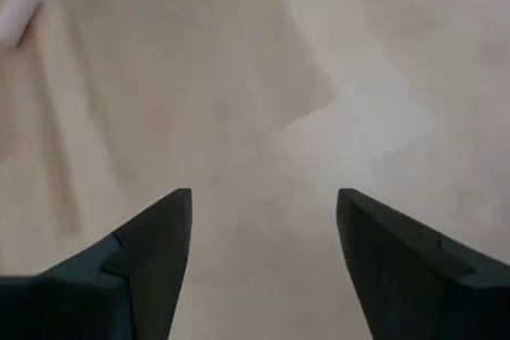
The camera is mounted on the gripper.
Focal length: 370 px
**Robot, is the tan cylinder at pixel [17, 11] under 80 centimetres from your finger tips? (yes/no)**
yes

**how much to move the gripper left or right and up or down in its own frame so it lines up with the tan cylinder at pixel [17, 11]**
left: 22.9 centimetres and up: 4.9 centimetres

